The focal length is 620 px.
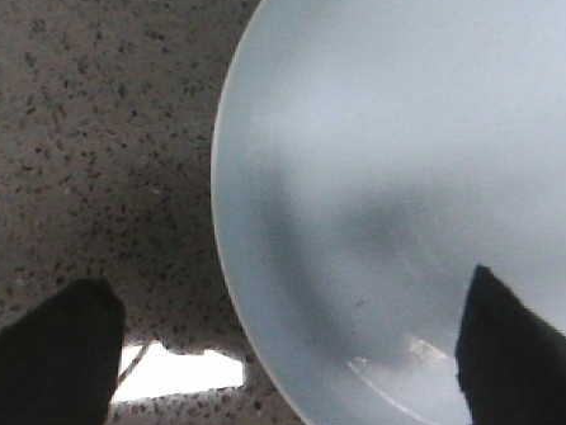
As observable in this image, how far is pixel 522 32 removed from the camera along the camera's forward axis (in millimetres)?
189

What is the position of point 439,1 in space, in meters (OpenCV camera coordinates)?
(0.048, -0.065, 0.189)

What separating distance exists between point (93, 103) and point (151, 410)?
94 millimetres

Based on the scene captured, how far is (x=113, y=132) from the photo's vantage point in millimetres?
191

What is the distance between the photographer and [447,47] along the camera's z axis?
189 millimetres

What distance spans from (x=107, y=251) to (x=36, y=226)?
23 millimetres

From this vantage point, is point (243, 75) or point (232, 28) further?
point (232, 28)

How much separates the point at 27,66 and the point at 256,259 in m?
0.093

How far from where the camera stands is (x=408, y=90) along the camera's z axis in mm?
190

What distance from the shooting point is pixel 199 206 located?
190 mm

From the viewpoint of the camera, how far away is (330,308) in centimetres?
18.8

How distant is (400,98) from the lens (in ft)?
0.622

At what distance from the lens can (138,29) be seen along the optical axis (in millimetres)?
192

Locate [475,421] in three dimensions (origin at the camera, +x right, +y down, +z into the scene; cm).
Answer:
(3.4, 3.7, 11.1)

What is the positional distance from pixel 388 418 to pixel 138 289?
83mm

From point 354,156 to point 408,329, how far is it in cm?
5.4

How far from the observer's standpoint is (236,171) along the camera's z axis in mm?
181

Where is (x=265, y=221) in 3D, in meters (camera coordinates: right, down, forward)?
(-0.005, 0.003, 0.189)
